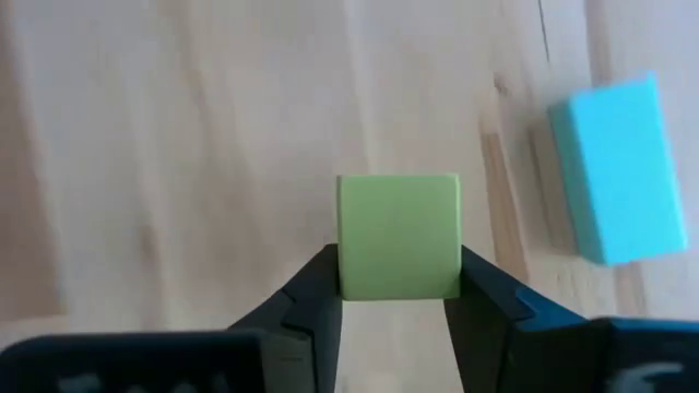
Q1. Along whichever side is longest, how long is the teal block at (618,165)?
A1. around 6.3 cm

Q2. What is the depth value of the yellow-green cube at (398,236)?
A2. Close to 8.7 cm.

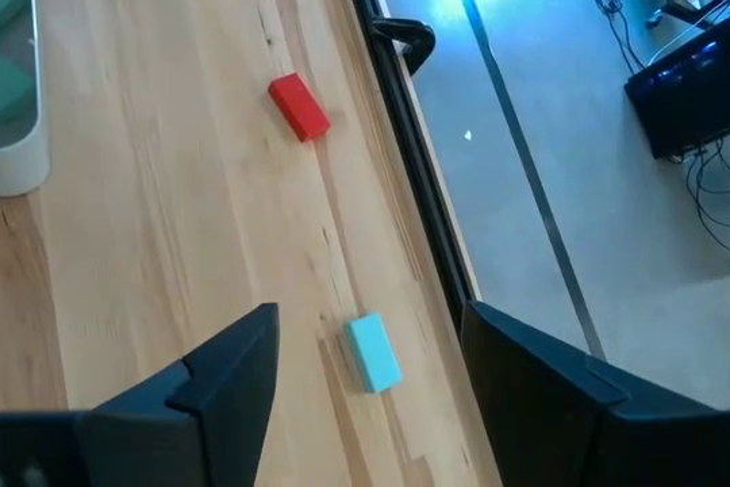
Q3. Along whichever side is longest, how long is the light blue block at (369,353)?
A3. around 6.0 cm

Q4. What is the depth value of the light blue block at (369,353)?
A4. Close to 36.2 cm.

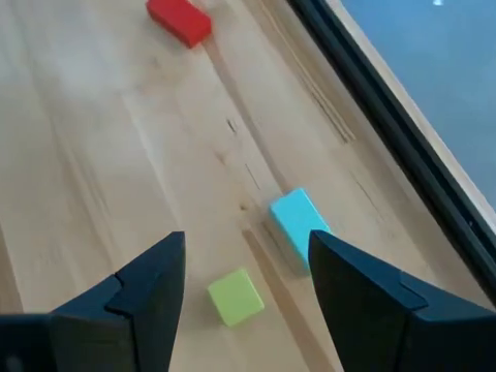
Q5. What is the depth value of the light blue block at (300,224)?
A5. Close to 25.7 cm.

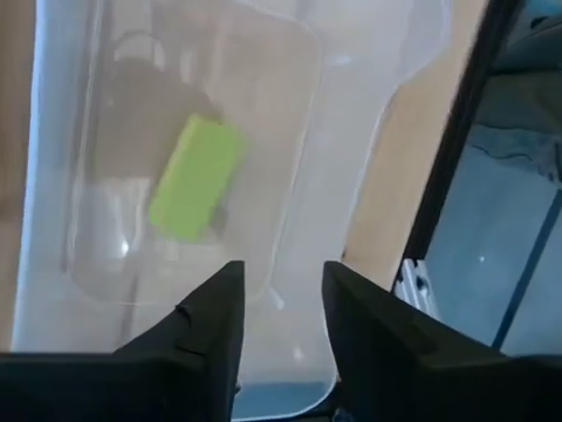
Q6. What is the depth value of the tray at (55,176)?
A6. Close to 18.6 cm.

